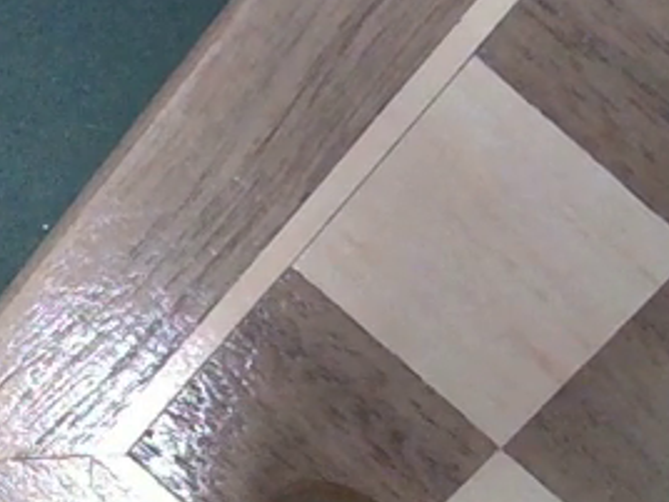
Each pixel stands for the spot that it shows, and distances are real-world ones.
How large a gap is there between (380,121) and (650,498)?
50 mm

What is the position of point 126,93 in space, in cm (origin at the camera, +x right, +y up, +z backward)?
(-2.8, 2.1, -13.2)

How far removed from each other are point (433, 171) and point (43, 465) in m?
0.06

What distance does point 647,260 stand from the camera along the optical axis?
10.5cm

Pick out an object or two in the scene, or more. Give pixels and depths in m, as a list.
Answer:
- board [637,161]: 0.104 m

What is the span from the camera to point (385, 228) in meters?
0.11

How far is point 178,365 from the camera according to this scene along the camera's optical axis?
11.1 cm

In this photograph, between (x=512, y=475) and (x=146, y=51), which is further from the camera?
(x=146, y=51)

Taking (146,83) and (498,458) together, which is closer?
(498,458)

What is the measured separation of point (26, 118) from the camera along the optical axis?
133mm

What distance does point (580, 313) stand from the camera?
0.11 metres

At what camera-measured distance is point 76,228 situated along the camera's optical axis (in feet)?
0.36

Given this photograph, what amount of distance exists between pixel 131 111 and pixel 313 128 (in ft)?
0.12

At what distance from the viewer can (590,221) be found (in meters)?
0.10

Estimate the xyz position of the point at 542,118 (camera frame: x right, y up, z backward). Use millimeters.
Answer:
(21, 14, -104)

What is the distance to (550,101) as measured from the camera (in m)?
0.10

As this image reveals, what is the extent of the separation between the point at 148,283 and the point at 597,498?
55 mm
